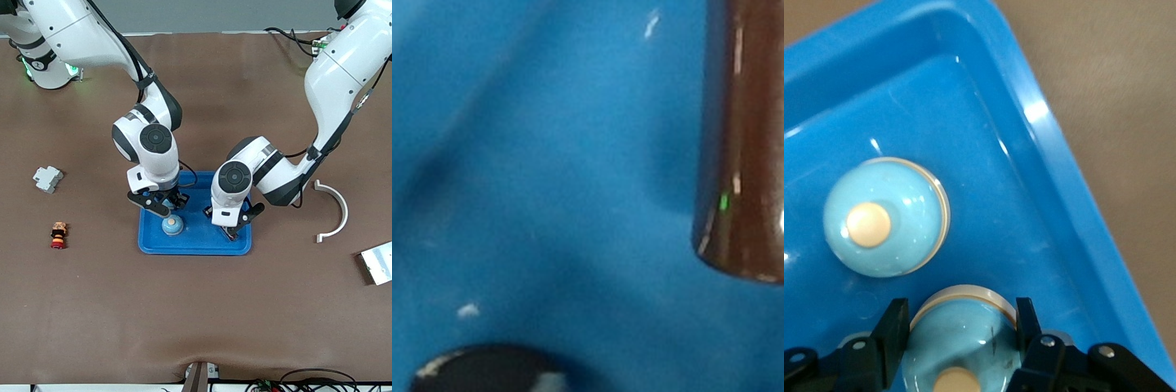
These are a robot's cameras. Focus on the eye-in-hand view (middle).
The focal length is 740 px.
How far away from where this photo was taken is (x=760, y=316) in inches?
5.75

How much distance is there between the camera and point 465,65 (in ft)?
0.426

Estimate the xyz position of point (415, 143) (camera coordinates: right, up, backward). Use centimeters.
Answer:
(-3.2, 1.0, -13.7)

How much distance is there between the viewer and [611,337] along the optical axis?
0.151 metres

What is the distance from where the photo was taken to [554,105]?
0.454 feet

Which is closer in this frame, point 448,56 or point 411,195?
point 448,56

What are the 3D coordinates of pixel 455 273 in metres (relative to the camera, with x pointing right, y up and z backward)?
(-0.027, -0.016, -0.151)

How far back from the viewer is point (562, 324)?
15.2 centimetres

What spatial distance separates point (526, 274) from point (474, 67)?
0.141 ft

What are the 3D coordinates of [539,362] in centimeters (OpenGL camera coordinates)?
(-1.0, -3.4, -15.0)

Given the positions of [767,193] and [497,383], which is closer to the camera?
[767,193]

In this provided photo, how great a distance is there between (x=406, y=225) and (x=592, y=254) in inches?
1.49

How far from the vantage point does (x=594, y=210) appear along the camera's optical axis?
0.471 ft

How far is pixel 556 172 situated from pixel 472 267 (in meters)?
0.027

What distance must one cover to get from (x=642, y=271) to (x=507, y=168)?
33 millimetres

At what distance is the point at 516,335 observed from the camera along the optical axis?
0.505 feet

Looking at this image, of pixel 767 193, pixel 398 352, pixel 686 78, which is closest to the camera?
pixel 767 193

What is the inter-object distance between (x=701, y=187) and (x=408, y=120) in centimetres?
5.1

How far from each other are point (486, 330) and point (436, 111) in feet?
0.157

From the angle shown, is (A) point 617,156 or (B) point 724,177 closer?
(B) point 724,177

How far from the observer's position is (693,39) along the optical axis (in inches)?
5.19

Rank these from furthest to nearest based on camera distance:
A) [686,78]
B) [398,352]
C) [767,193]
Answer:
1. [398,352]
2. [686,78]
3. [767,193]

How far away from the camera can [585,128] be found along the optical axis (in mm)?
139
